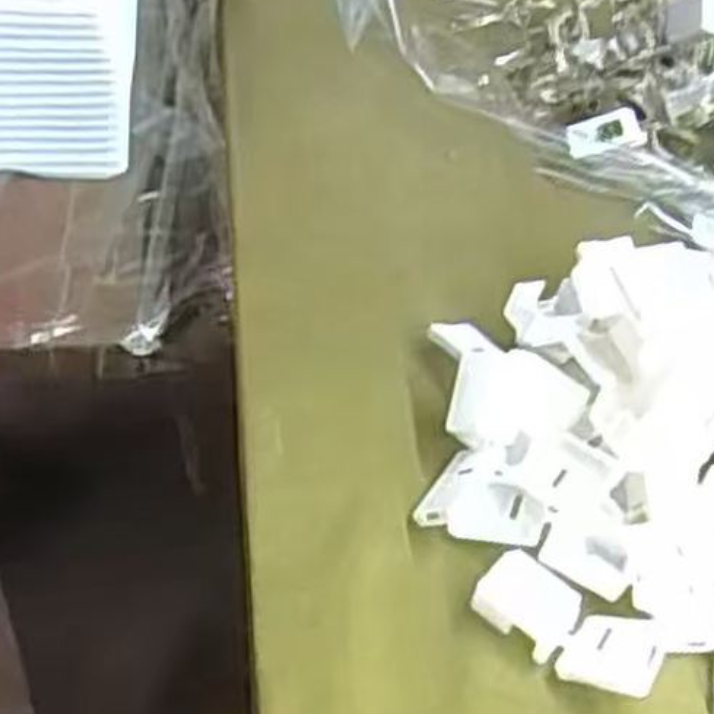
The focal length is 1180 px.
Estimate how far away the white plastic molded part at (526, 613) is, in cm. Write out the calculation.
Opposite edges: (485, 572), (569, 636)
Actual size ≈ 2.8 cm
Apparent size = √((569 - 485)² + (636 - 572)²) = 106 px
Distance from the camera = focal length · actual size / apparent size = 1180 · 2.8 / 106 = 31.2 cm
